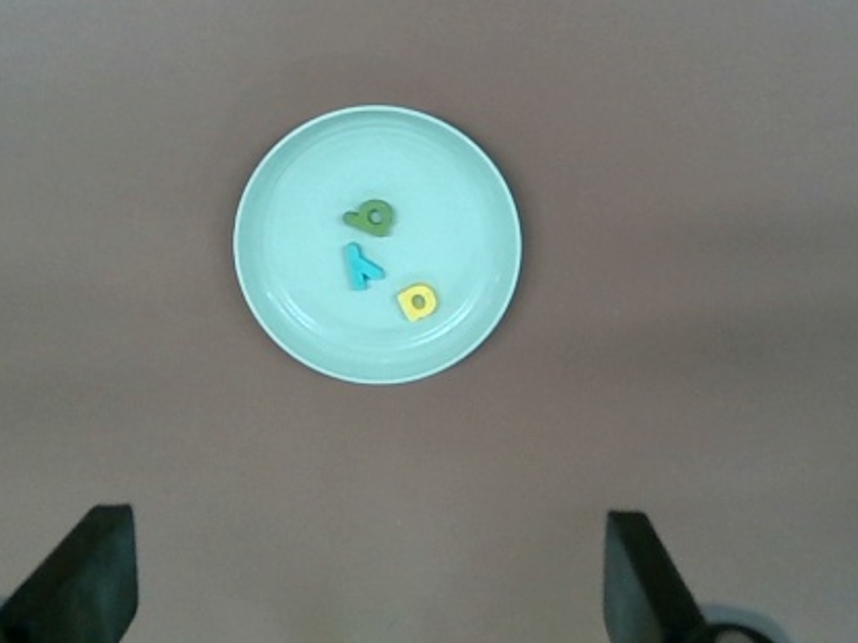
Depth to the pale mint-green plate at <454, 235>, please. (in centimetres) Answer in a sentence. In camera coordinates, the pale mint-green plate at <454, 235> has a depth of 57.1 centimetres.
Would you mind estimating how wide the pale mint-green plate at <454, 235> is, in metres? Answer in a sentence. The physical width of the pale mint-green plate at <454, 235> comes out to 0.200 metres.
